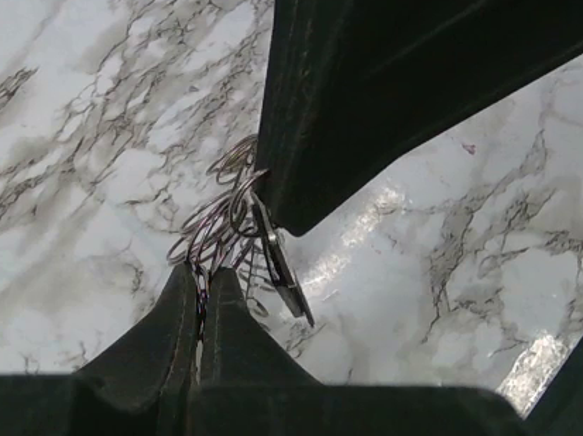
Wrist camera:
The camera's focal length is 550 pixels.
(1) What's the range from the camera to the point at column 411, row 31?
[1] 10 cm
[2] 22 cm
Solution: [1]
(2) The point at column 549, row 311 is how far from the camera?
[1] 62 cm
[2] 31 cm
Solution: [2]
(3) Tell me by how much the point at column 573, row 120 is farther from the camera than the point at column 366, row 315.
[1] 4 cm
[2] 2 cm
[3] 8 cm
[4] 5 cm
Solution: [4]
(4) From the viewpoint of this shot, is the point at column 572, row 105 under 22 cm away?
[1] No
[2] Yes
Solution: [1]
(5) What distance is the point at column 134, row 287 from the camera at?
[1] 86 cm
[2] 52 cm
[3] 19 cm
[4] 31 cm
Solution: [4]
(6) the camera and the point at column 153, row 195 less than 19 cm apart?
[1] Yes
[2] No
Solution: [2]
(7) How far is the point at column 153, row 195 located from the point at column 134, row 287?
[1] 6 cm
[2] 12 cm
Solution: [1]
